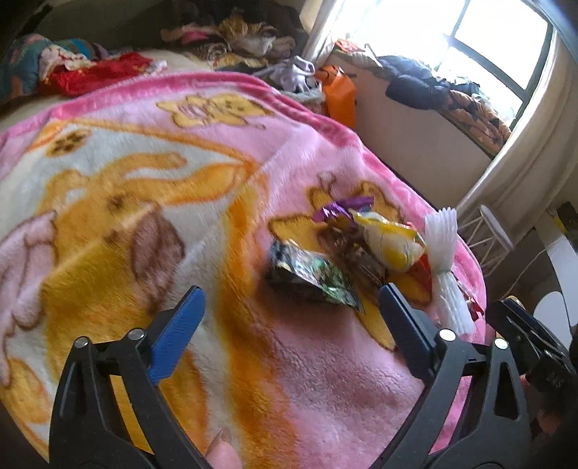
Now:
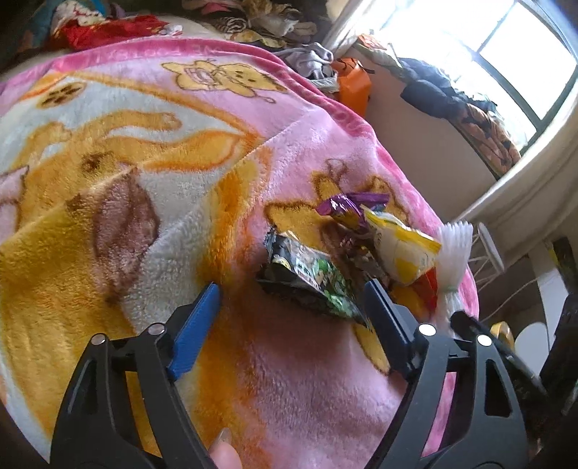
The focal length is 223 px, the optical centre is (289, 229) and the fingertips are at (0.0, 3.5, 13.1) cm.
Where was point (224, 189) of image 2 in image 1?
[233, 212]
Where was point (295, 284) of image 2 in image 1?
[294, 281]
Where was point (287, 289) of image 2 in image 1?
[289, 285]
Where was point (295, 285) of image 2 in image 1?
[295, 282]
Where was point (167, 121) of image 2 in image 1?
[174, 160]
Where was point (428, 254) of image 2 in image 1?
[408, 241]
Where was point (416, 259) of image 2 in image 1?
[399, 247]
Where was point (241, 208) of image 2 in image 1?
[249, 225]
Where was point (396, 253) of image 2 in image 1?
[383, 245]
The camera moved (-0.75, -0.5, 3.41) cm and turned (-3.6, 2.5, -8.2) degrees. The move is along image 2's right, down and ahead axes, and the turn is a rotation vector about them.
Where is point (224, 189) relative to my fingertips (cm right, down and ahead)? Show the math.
Match in image 1: (233, 212)
Lens distortion: small
Without the rotation = (233, 212) rotated by (3.6, -2.5, 8.2) degrees = (226, 189)
Parallax in x = 226 - 224 = 2 px, too small to triangulate
Estimated depth ~ 13.6 cm
Right of the camera ~ -4.1 cm
Down from the camera ~ -2.6 cm
From the fingertips = (right, down, depth) - fingertips = (-4.1, -2.6, 13.6) - (0.0, 3.5, 13.1) = (-4.1, -6.1, 0.5) cm
If I closed now, would that point be between the fingertips? no
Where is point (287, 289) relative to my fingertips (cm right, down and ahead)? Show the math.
Match in image 1: (289, 285)
Lens distortion: small
Without the rotation = (289, 285) rotated by (3.6, -2.5, 8.2) degrees = (272, 269)
Parallax in y = 269 - 289 = -20 px
Pixels from centre = 269 - 229 = 40 px
Depth = (focal length * move down - pixels from centre * move ahead) / parallax = (223 * (-0.5) - 40 * 3.41) / (-20) = (-111.5 - 136.4) / (-20) = -247.9 / (-20) = 12.4 cm
Right of the camera = (x - centre x) * depth / focal length = (287 - 289) * 12.4 / 223 = -0.1 cm
Down from the camera = (y - centre y) * depth / focal length = (289 - 229) * 12.4 / 223 = 3.3 cm
From the fingertips = (right, down, depth) - fingertips = (-0.1, 3.3, 12.4) - (0.0, 3.5, 13.1) = (-0.1, -0.2, -0.7) cm
If I closed now, would that point be between the fingertips? yes
